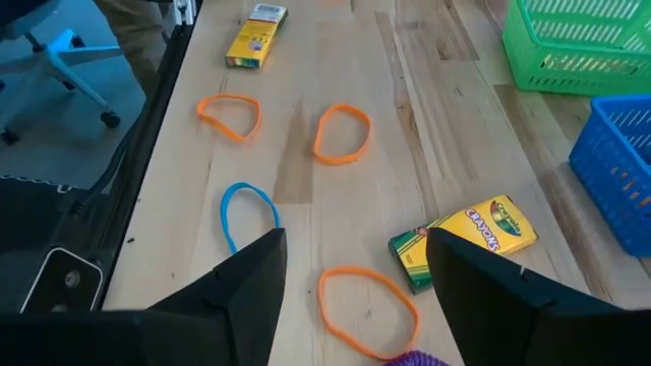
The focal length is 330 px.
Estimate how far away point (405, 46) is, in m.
0.364
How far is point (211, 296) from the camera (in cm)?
6.2
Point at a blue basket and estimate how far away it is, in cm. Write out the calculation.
Pixel: (611, 151)
Opposite edges: (610, 98), (610, 227)
Size in pixels = 227 - 98 = 129 px
True size: about 9.4 cm
Depth = focal length * true size / size in pixels = 330 * 9.4 / 129 = 24.0 cm
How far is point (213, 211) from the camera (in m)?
0.244
